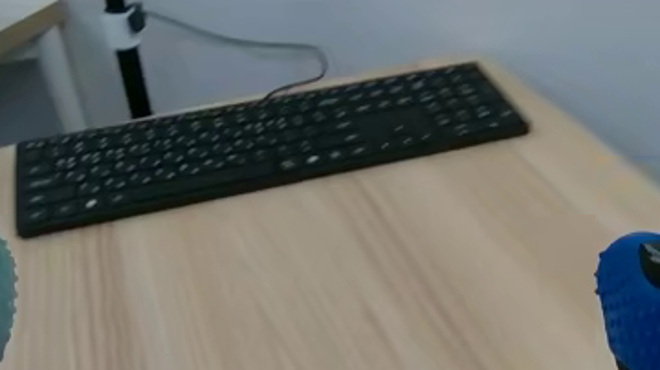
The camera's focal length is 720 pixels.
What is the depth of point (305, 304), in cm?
45.5
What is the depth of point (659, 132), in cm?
70.7
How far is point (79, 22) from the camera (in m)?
0.866
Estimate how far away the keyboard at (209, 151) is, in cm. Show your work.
True size ≈ 40.5 cm
Edges: (17, 191), (499, 92)
Size in pixels = √((499 − 17)² + (191 − 92)²) = 492 px
Depth = focal length × true size ÷ size in pixels = 720 × 40.5 ÷ 492 = 59.3 cm
